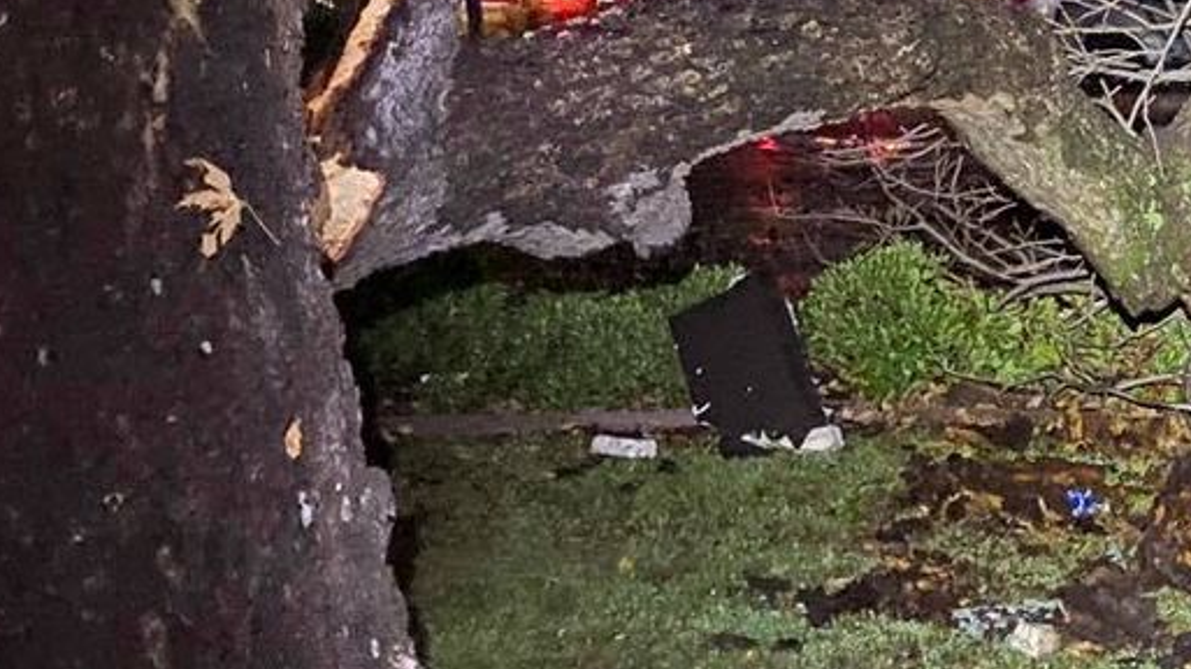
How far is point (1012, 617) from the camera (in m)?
5.53
